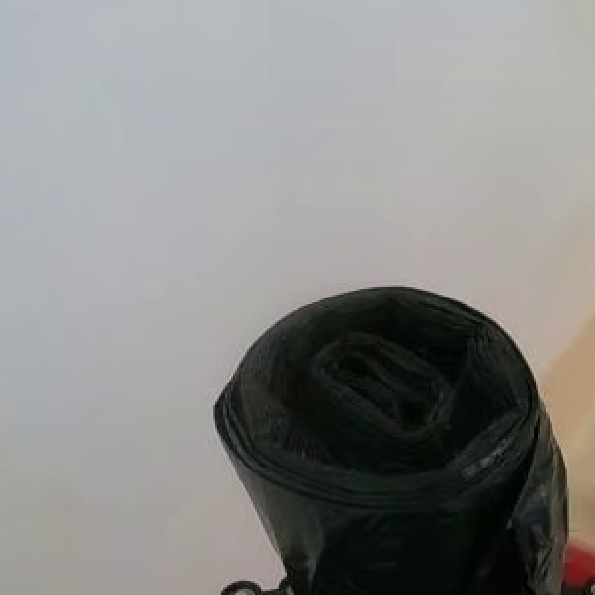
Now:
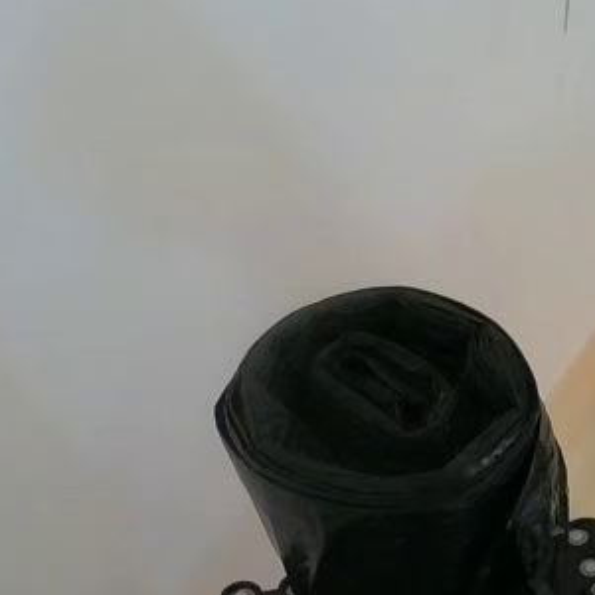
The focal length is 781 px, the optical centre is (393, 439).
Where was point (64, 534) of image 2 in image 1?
[199, 343]
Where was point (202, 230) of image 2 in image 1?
[316, 91]
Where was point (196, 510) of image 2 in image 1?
hidden
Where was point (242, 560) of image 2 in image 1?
hidden
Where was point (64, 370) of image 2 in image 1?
[205, 198]
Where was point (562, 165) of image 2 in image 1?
out of view
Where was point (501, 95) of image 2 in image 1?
out of view
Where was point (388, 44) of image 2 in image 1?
out of view
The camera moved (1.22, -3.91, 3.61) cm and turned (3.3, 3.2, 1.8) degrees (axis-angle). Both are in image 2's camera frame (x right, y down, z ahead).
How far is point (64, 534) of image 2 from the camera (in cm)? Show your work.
Match in image 1: (199, 343)
Lens distortion: small
With the camera's turn undone = (199, 343) rotated by (-3.3, -3.2, -1.8) degrees = (151, 394)
Disparity in y = 394 - 534 = -140 px
Pixels from centre = 394 - 439 = -45 px
Depth = (focal length × move down - pixels from centre × move ahead) / disparity = (781 × (-3.91) - (-45) × 3.61) / (-140) = (-3053.71 - (-162.45)) / (-140) = -2891.26 / (-140) = 20.7 cm
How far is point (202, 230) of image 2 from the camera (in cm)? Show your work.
Match in image 1: (316, 91)
Lens distortion: small
With the camera's turn undone = (316, 91) rotated by (-3.3, -3.2, -1.8) degrees = (264, 144)
Disparity in y = 144 - 230 = -86 px
Pixels from centre = 144 - 439 = -295 px
Depth = (focal length × move down - pixels from centre × move ahead) / disparity = (781 × (-3.91) - (-295) × 3.61) / (-86) = (-3053.71 - (-1064.95)) / (-86) = -1988.76 / (-86) = 23.1 cm
